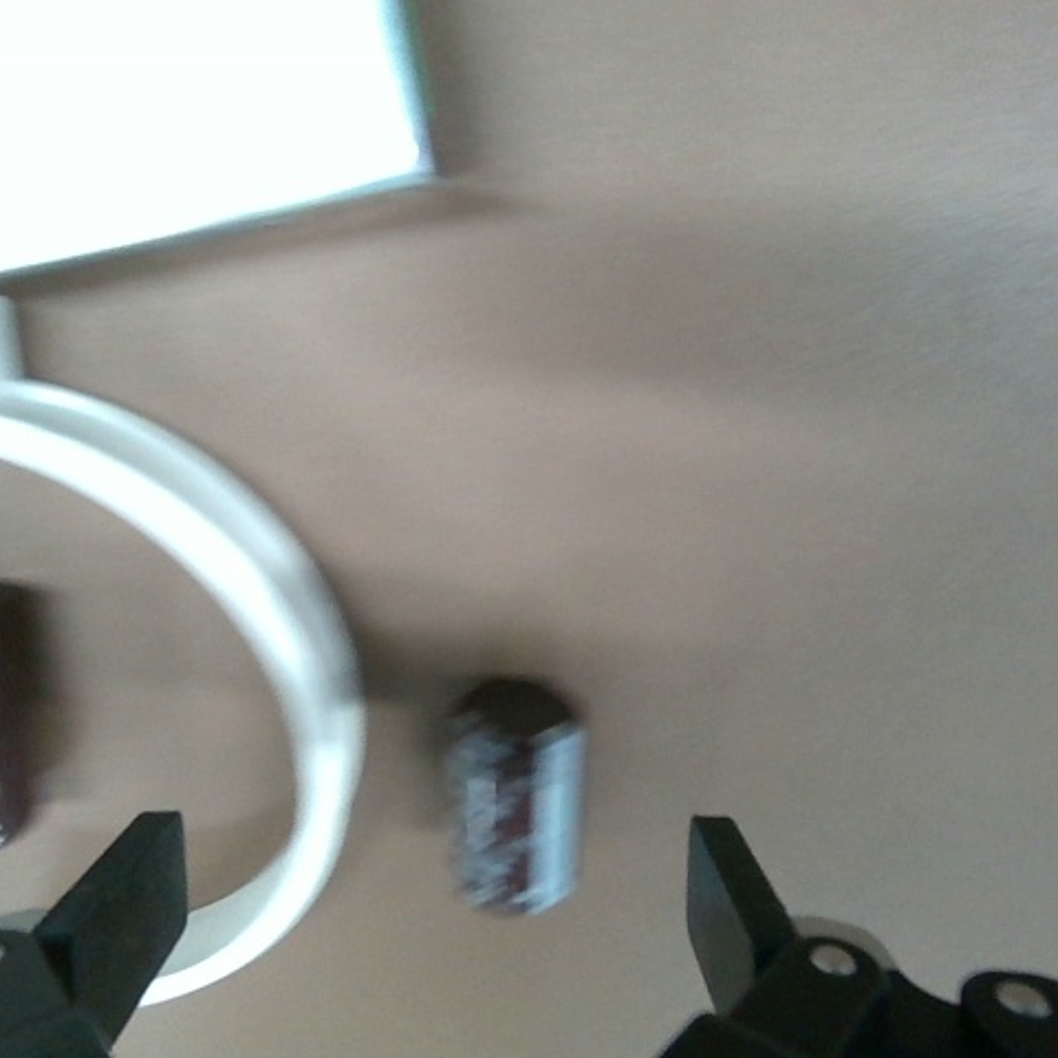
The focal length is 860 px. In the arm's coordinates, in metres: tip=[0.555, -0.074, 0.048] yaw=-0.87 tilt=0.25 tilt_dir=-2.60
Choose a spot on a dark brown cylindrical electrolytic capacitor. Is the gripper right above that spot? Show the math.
Dark brown cylindrical electrolytic capacitor: at (519, 739)
Spot straight below the gripper: (448, 772)
Gap right in the image: about 0.015 m
Gap up in the image: about 0.011 m
Image right, in the arm's axes = (cos(yaw), sin(yaw)) = (cos(-0.87), sin(-0.87)) = (0.645, -0.764)
Image up, in the arm's axes = (-sin(yaw), cos(yaw)) = (0.764, 0.645)
Move = gap right * image right + gap up * image up = 0.015 * (0.645, -0.764) + 0.011 * (0.764, 0.645) = (0.018, -0.004) m
Goal = tip + move = (0.555, -0.074) + (0.018, -0.004) = (0.573, -0.078) m
Distance to move = sqrt(0.018^2 + (-0.004)^2) = 0.018 m
Lined up (within 0.02 m)? 0.018 < 0.02, so yes
